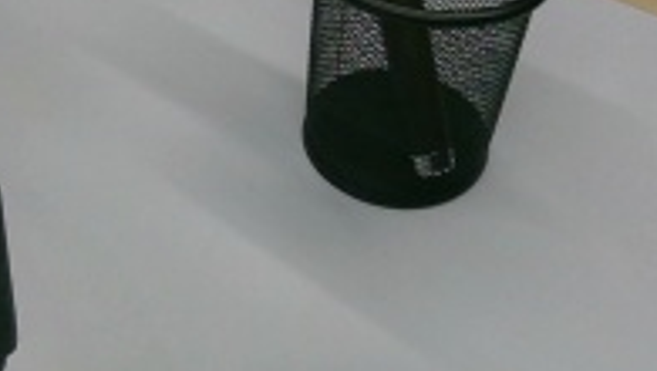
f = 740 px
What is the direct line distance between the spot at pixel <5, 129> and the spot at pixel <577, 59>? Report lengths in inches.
Measured point to point, the spot at pixel <5, 129> and the spot at pixel <577, 59> are 11.1 in apart.
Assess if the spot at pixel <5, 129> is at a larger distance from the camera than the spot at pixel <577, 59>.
nope
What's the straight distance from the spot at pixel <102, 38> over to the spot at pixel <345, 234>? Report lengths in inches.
The distance from the spot at pixel <102, 38> to the spot at pixel <345, 234> is 6.6 in.
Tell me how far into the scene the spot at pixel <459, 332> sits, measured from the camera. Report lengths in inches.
In this image, the depth of the spot at pixel <459, 332> is roughly 10.6 in.
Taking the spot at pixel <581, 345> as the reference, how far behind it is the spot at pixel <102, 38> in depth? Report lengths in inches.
Relative to the camera, the spot at pixel <102, 38> is deeper than the spot at pixel <581, 345> by 3.7 in.
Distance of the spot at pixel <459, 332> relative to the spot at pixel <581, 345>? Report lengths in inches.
distance from the spot at pixel <581, 345> to the spot at pixel <459, 332> is roughly 1.7 in
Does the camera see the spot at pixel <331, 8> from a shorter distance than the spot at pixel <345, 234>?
yep
